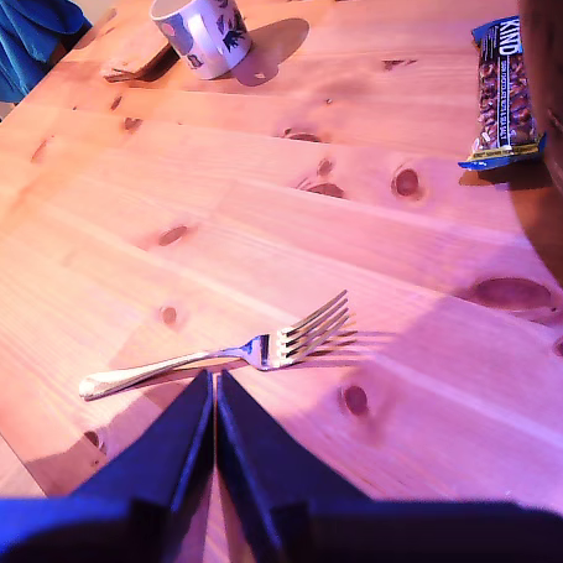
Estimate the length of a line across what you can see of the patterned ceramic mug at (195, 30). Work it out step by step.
Physical size ≈ 7.5 cm
Endpoints: (172, 46), (235, 4)
Apparent size = √((235 - 172)² + (46 - 4)²) = 76 px
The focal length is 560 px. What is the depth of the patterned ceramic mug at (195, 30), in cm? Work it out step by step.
Depth = focal length · physical size / apparent size = 560 · 7.5 / 76 = 55.3 cm
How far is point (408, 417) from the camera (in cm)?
28.3
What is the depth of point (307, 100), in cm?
49.6
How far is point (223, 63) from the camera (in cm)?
59.0
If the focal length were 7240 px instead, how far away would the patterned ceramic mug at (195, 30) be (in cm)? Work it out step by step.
Depth = focal length · physical size / apparent size = 7240 · 7.5 / 76 = 714.5 cm
